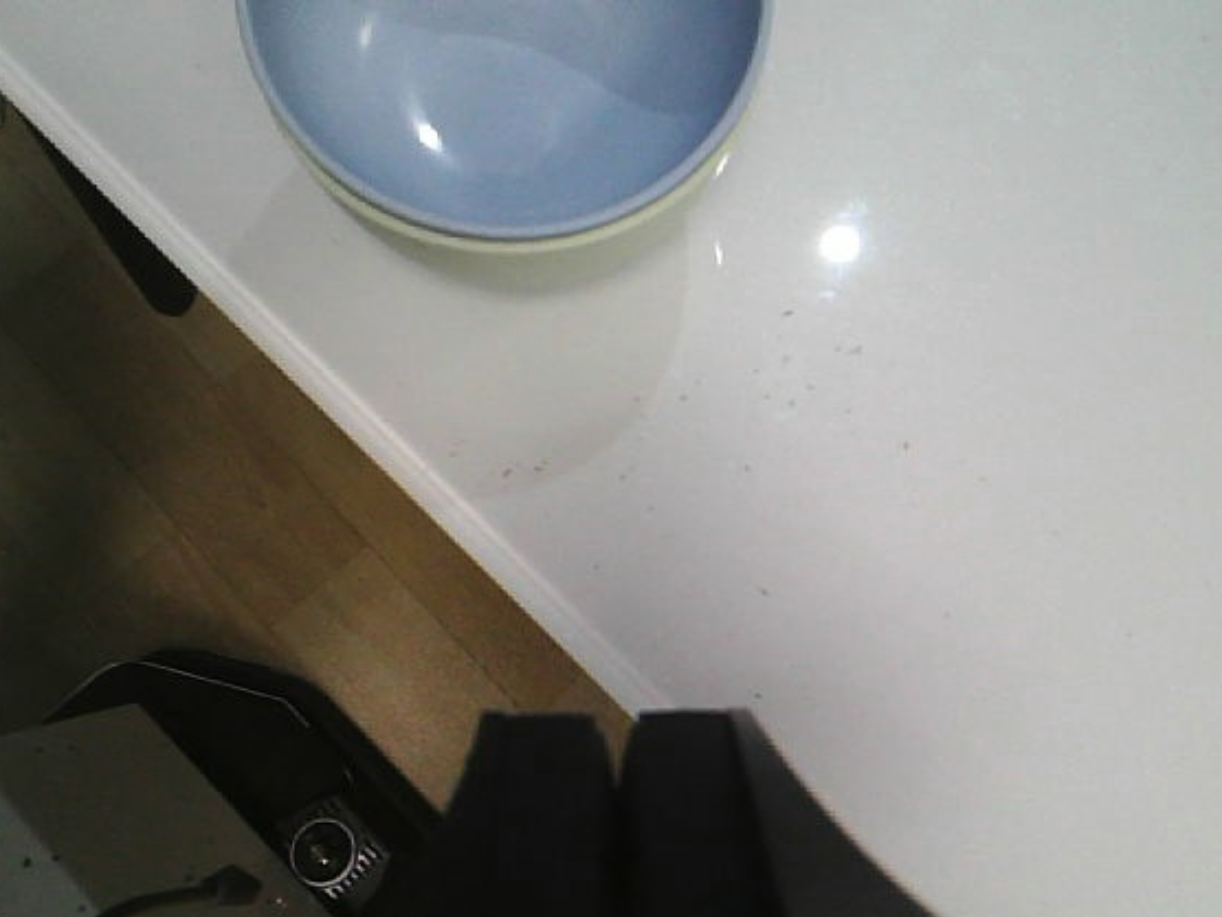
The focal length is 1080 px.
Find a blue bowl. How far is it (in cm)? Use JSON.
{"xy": [480, 119], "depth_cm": 32.6}
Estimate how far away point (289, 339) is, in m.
0.32
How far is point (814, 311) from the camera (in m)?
0.33
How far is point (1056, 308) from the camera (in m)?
0.33
